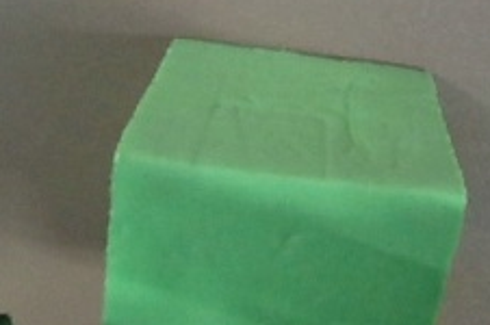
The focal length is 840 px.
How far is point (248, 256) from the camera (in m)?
0.14
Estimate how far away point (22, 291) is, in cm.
22.0
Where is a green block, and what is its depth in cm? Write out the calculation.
Position in the image: (291, 196)
Edges: (109, 234), (447, 269)
Size in pixels = √((447 - 109)² + (269 - 234)²) = 340 px
True size ≈ 5.9 cm
Distance from the camera = focal length · true size / size in pixels = 840 · 5.9 / 340 = 14.6 cm
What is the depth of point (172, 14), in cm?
19.4
